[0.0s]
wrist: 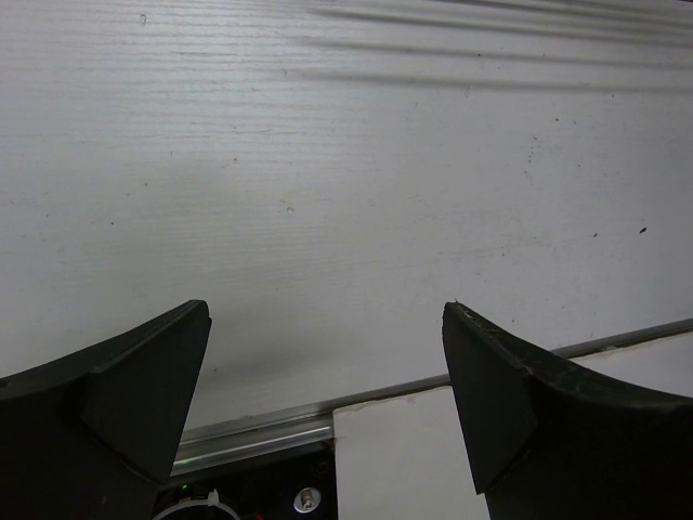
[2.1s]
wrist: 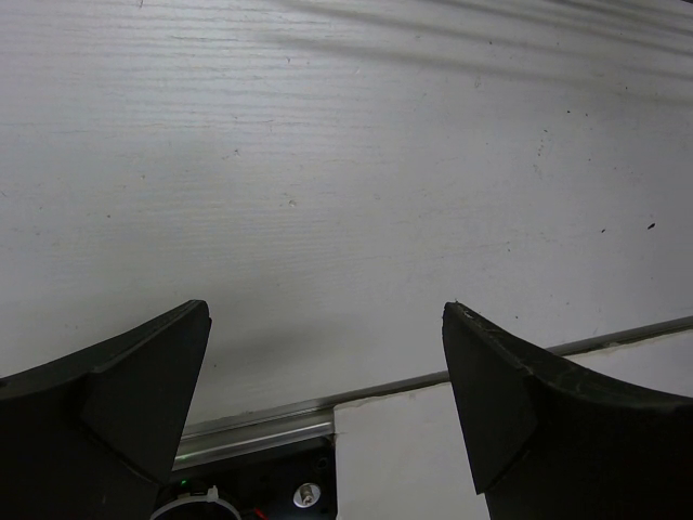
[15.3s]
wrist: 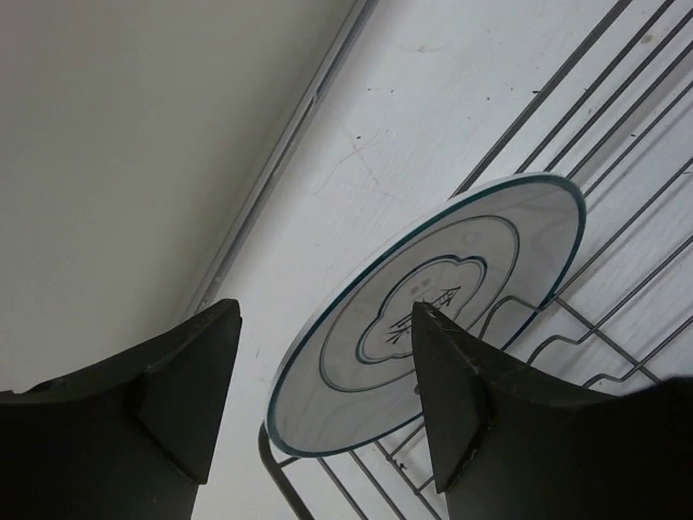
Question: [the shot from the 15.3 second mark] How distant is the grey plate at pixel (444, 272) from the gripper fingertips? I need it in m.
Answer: 0.089 meters.

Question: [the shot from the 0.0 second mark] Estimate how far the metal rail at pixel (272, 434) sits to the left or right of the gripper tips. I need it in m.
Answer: Left 0.039 meters.

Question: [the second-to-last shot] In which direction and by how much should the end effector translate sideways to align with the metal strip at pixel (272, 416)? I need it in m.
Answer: Left 0.039 meters.

